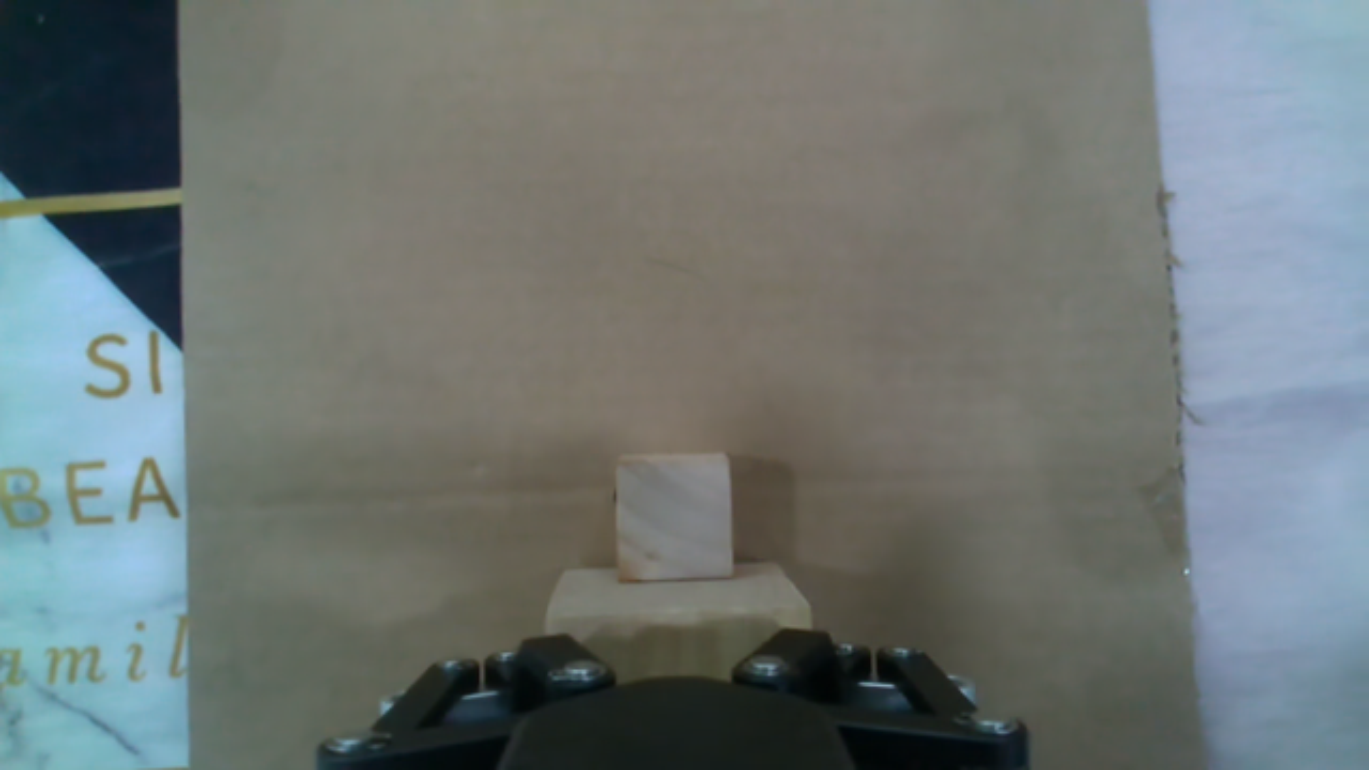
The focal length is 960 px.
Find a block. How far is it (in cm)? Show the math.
Pixel: (672, 484)
Opposite edges: (672, 457), (676, 579)
Size in pixels = √((676 - 672)² + (579 - 457)²) = 122 px
Real size ≈ 2.7 cm
Distance from the camera = focal length × real size / size in pixels = 960 × 2.7 / 122 = 21.2 cm
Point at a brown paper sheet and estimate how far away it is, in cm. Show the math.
Pixel: (591, 232)
Opposite edges: (189, 385), (1173, 385)
Size in pixels = 1173 - 189 = 984 px
Real size ≈ 28.6 cm
Distance from the camera = focal length × real size / size in pixels = 960 × 28.6 / 984 = 27.9 cm
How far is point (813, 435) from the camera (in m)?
0.282
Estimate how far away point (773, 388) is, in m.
0.282
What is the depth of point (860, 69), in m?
0.287
